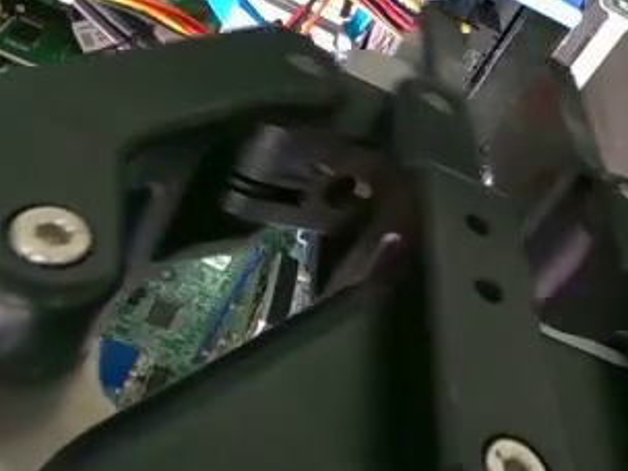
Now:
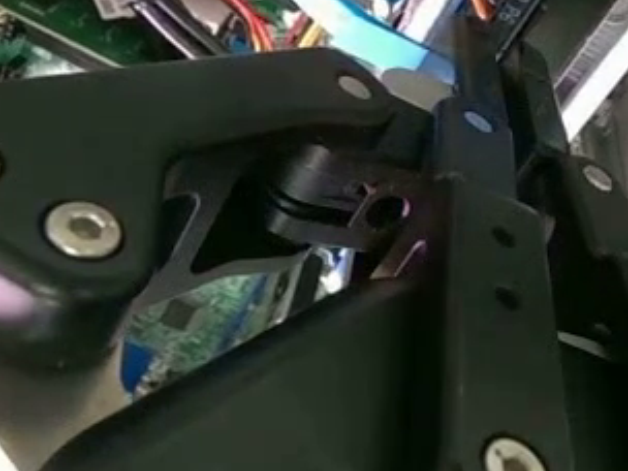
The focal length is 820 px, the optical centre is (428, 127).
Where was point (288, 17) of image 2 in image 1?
hidden
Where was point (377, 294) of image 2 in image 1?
on the gripper
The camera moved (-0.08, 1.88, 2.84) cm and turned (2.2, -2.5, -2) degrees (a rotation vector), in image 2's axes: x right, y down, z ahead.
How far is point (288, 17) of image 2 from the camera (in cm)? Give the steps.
Match in image 1: hidden, so can't triangulate
Depth by eye ≈ 32.6 cm
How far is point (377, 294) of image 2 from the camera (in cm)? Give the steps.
Match in image 1: it moves with the camera, so can't triangulate
Depth by eye ≈ 8.8 cm
